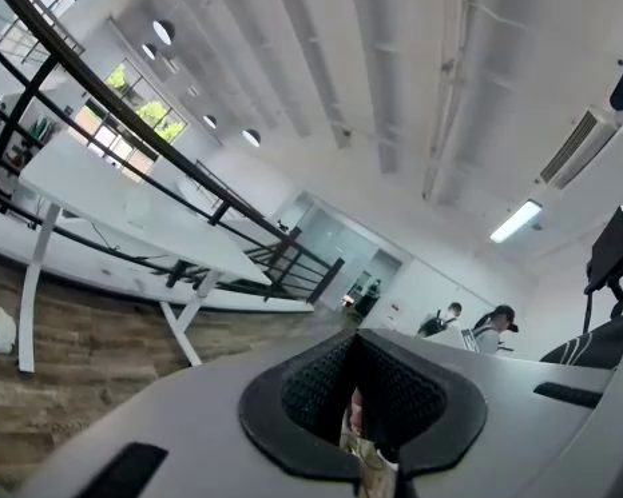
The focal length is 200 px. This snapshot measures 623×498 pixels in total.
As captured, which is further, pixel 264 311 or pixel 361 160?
pixel 361 160

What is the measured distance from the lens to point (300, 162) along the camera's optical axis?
21.990 feet

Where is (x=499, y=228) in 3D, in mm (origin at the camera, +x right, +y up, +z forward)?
(3283, 300, 2622)

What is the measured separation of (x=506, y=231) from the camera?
2.53 meters

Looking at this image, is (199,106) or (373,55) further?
(199,106)

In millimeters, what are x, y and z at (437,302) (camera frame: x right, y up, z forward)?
(2803, -1278, 3963)

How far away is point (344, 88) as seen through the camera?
12.576 ft

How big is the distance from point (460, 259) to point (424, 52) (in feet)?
14.34

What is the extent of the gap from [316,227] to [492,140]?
619.7 cm

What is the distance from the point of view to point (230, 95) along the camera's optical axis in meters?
6.43

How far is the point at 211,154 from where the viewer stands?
26.007 ft

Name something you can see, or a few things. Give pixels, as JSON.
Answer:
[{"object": "jug", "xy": [0, 330]}]

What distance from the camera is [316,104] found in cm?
499.4

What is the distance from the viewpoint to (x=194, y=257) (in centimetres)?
97.1

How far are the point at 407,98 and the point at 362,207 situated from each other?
307.6 centimetres

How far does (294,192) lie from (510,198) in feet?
19.73

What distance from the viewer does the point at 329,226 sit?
24.894 feet

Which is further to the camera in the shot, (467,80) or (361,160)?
(361,160)
